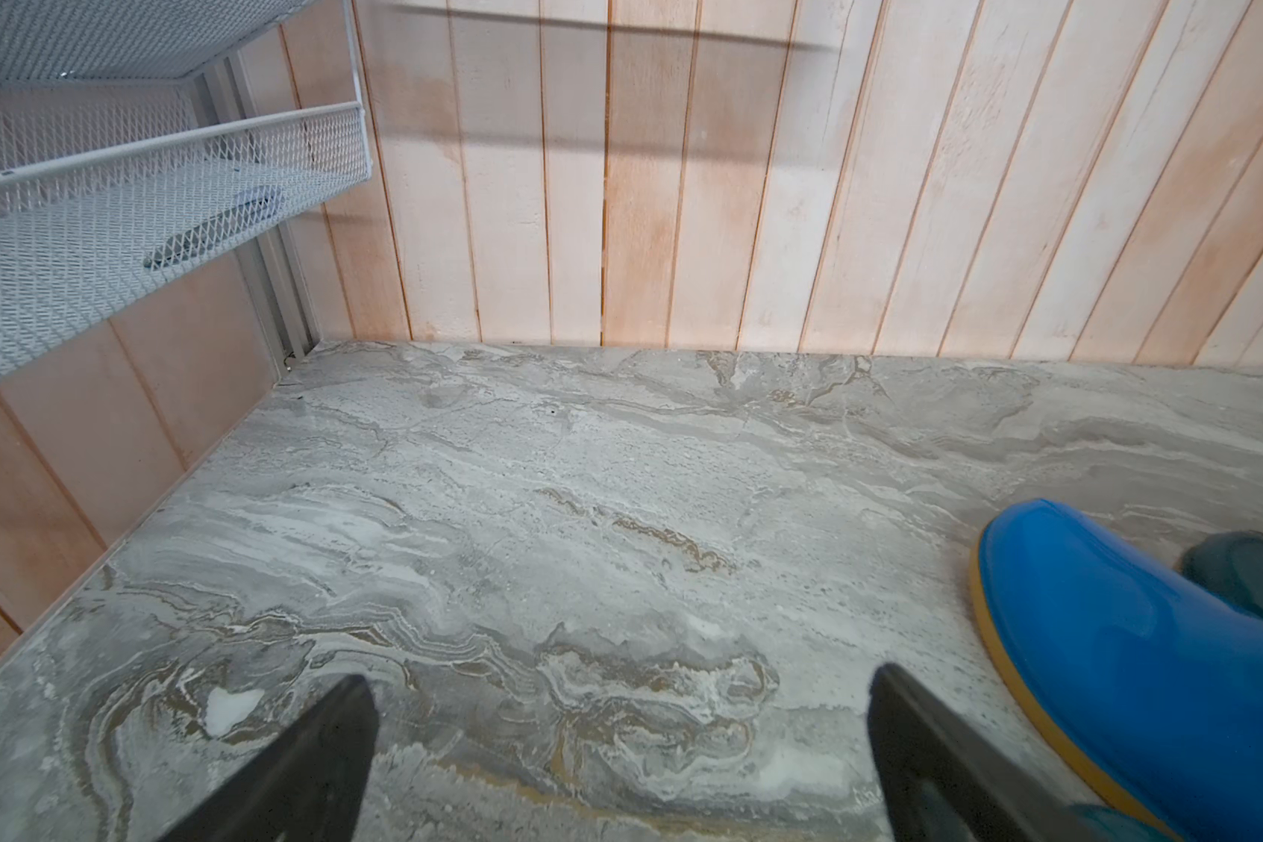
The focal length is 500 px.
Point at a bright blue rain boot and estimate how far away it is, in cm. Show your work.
Location: (1184, 700)
Edges: (1110, 804), (1210, 594)
Size in pixels = √((1210 − 1110)² + (804 − 594)²) = 233 px
True size ≈ 8.7 cm
Distance = focal length × true size ÷ size in pixels = 500 × 8.7 ÷ 233 = 18.7 cm
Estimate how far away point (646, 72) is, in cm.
38.0
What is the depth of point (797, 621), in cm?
23.9
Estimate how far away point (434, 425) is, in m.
0.34
